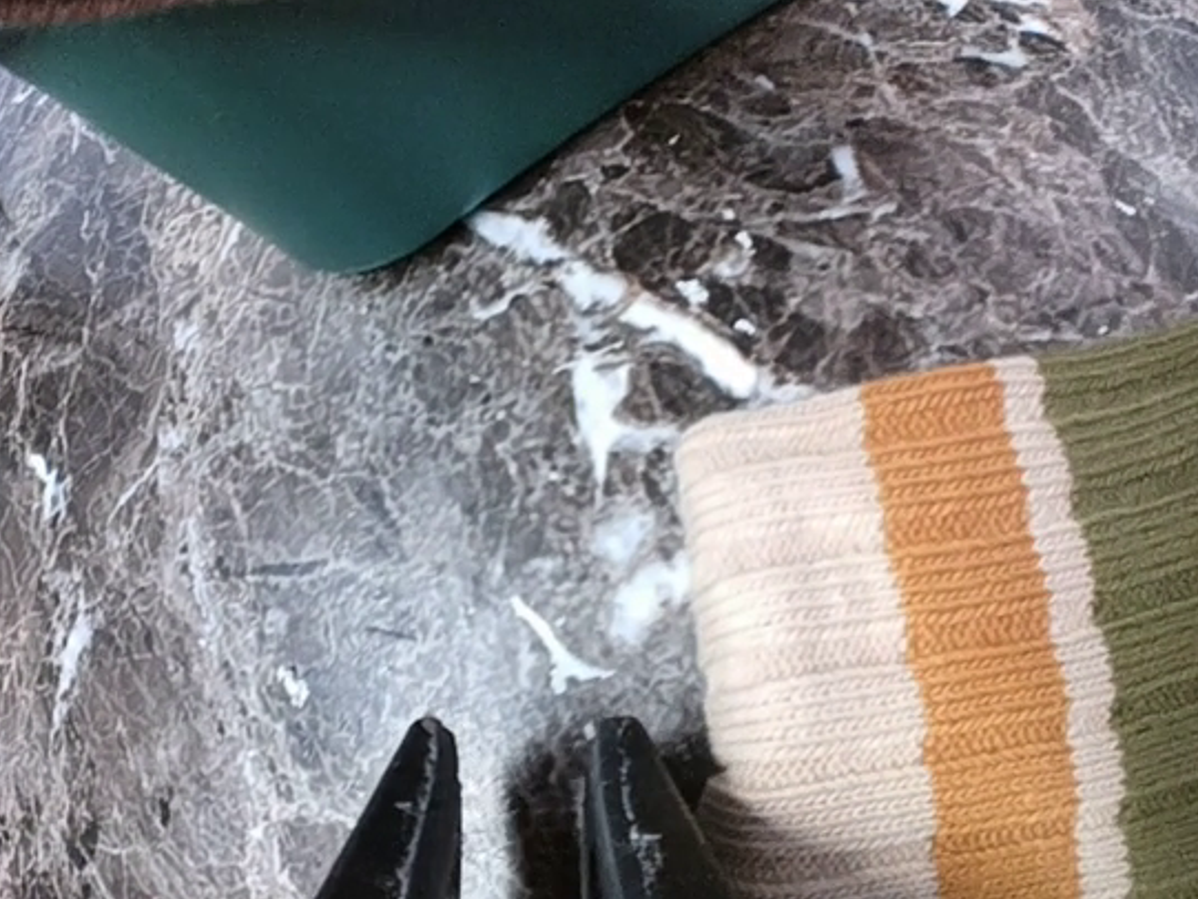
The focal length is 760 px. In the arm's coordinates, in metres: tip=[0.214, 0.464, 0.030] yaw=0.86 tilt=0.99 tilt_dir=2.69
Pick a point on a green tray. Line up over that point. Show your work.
Green tray: at (353, 109)
Spot straight below the gripper: (574, 765)
Error right in the image ~ -0.017 m
Error up in the image ~ 0.086 m
Image right, in the arm's axes = (cos(yaw), sin(yaw)) = (cos(0.86), sin(0.86)) = (0.652, 0.758)
Image up, in the arm's axes = (-sin(yaw), cos(yaw)) = (-0.758, 0.652)
Move = error right * image right + error up * image up = -0.017 * (0.652, 0.758) + 0.086 * (-0.758, 0.652) = (-0.076, 0.043) m
Goal = tip + move = (0.214, 0.464) + (-0.076, 0.043) = (0.138, 0.507) m
Distance to move = sqrt((-0.076)**2 + 0.043**2) = 0.087 m
Lined up already (within 0.02 m)? 0.087 >= 0.02, so no
